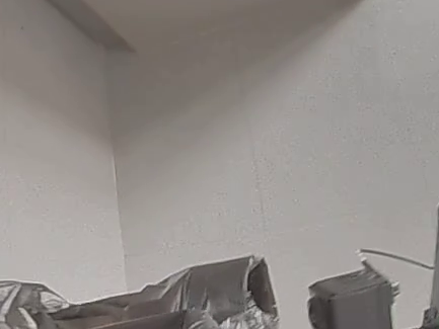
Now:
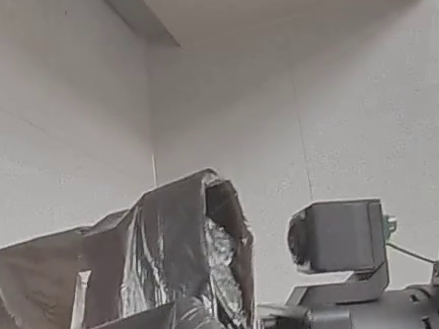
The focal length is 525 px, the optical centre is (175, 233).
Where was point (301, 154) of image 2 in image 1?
[249, 152]
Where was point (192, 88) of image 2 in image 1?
[148, 93]
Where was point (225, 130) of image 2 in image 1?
[180, 131]
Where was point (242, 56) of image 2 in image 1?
[195, 61]
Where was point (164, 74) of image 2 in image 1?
[123, 80]
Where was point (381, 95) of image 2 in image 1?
[324, 94]
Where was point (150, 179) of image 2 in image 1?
[110, 180]
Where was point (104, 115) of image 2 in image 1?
[63, 122]
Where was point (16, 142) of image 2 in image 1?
out of view
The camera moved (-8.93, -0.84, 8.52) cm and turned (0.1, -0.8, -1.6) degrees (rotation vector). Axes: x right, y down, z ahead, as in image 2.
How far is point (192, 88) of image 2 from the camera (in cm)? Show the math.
In image 1: (148, 93)
Lens distortion: small
Corrected for the turn = (148, 93) rotated by (-0.1, 0.8, 1.6) degrees = (159, 93)
Parallax in x = 159 - 192 = -33 px
Pixels from centre = 159 - 175 = -16 px
Depth = (focal length · move right - pixels from centre · move ahead) / parallax = (525 · (-8.93) - (-16) · 8.52) / (-33) = (-4688.25 - (-136.32)) / (-33) = -4551.93 / (-33) = 137.9 cm
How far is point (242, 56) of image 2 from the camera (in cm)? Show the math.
In image 1: (195, 61)
Lens distortion: too large to triangulate
Depth by eye ≈ 133.5 cm
